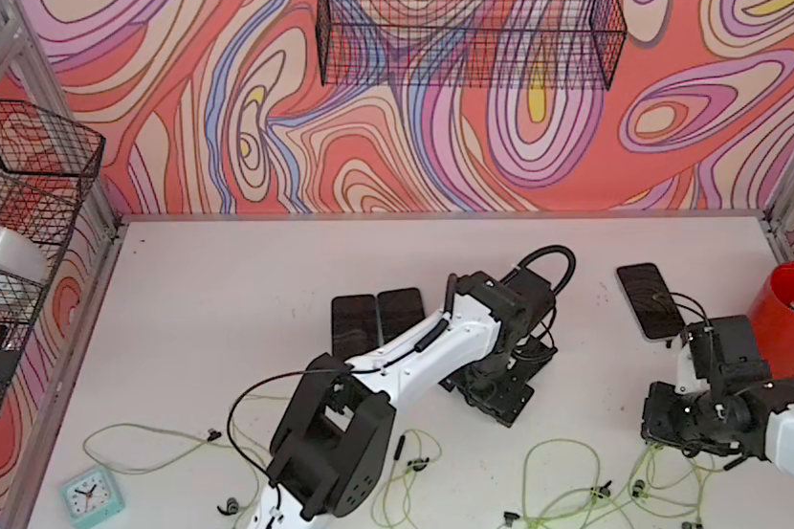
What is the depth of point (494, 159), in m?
1.187
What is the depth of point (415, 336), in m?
0.686
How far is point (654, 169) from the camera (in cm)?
120.3
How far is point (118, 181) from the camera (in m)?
1.206
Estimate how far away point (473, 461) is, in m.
0.939
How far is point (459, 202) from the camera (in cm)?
124.9
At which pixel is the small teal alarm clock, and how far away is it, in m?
(95, 495), 0.893 m
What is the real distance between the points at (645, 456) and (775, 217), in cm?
58.1
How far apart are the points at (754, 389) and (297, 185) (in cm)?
81.2
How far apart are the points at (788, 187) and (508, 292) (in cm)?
71.6
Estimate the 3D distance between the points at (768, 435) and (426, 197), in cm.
75.0
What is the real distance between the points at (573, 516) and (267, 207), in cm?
72.4
